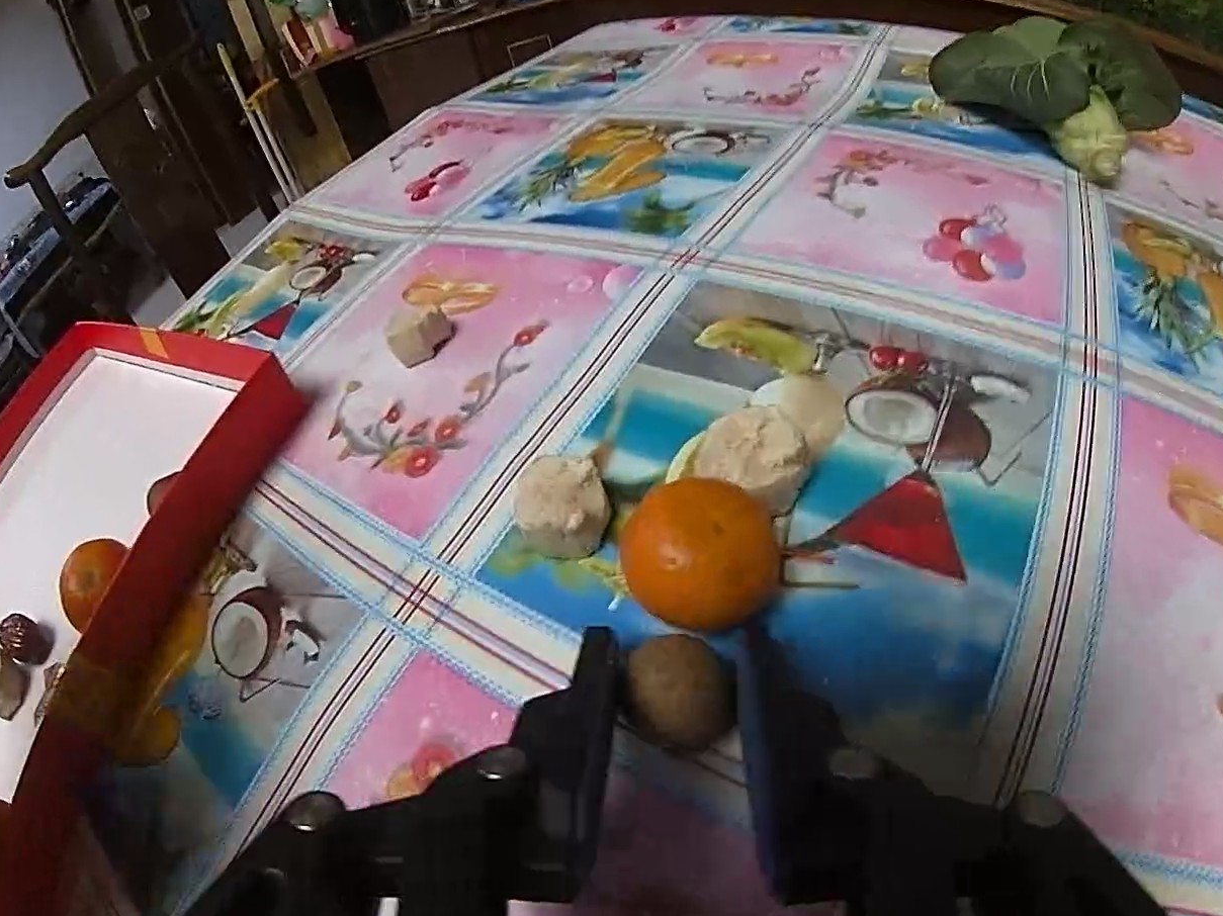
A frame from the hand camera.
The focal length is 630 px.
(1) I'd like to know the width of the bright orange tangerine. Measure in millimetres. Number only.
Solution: 32
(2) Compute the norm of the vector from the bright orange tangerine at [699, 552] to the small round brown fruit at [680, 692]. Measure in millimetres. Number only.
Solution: 26
